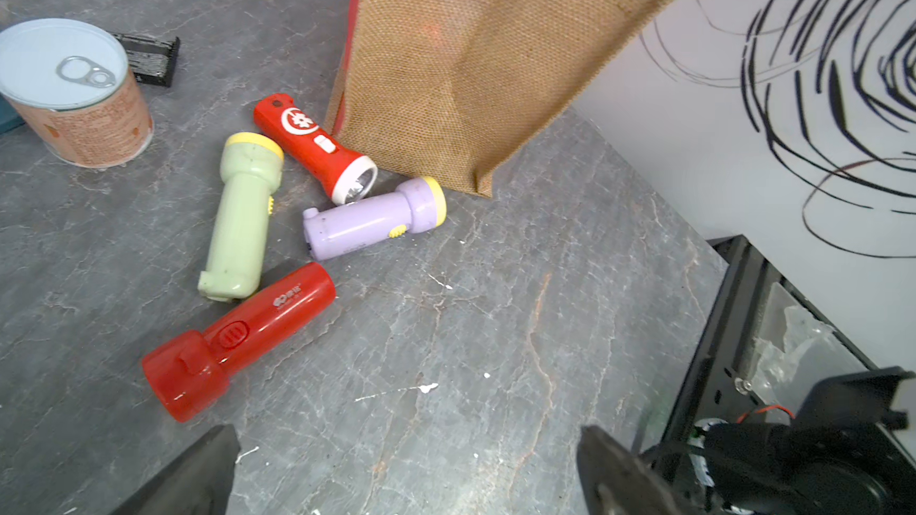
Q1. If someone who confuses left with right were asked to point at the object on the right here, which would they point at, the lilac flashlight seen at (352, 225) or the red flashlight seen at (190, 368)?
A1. The red flashlight.

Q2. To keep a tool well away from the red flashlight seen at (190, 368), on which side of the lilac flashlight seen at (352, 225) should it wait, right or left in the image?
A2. Right.

